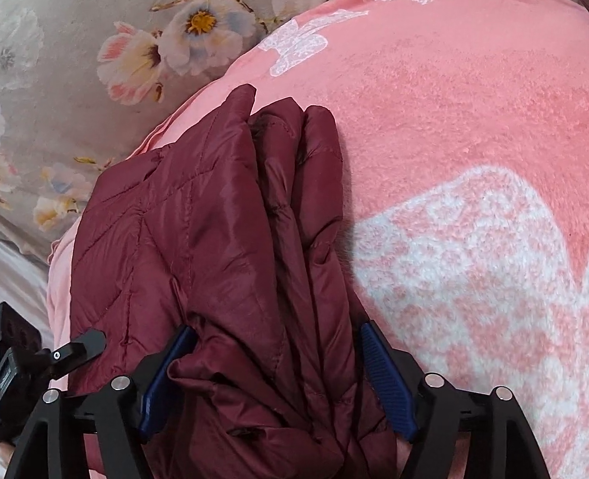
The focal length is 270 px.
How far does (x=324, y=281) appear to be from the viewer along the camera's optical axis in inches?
4.43

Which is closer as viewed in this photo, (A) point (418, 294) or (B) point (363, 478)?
(B) point (363, 478)

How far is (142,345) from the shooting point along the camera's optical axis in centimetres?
11.3

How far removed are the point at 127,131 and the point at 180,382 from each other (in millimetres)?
698

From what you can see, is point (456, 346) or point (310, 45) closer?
point (456, 346)

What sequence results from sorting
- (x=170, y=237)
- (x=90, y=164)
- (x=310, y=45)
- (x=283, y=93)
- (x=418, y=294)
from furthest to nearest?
(x=90, y=164), (x=310, y=45), (x=283, y=93), (x=170, y=237), (x=418, y=294)

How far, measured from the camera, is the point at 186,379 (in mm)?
78

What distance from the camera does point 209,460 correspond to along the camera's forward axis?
0.219ft

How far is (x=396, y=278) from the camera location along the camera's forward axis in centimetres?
11.8

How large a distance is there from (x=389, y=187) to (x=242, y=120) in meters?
0.091

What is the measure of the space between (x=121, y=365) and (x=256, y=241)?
0.103m

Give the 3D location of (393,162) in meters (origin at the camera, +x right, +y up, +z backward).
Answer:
(0.062, 0.048, -0.154)

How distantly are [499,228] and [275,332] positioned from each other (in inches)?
4.37

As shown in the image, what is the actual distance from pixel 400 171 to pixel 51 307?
99.1 centimetres

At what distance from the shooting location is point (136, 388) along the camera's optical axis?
65mm

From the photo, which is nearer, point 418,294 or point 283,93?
point 418,294

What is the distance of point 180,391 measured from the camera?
8.3cm

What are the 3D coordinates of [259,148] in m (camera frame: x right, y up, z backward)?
(-0.018, 0.050, -0.140)

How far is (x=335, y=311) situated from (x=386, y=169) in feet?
0.316

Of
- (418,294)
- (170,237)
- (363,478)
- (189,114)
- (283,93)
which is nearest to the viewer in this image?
(363,478)

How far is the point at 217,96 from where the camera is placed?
17.92 inches

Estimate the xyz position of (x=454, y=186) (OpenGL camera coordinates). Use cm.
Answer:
(8.6, 2.9, -12.3)

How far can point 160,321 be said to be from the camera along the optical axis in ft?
0.384
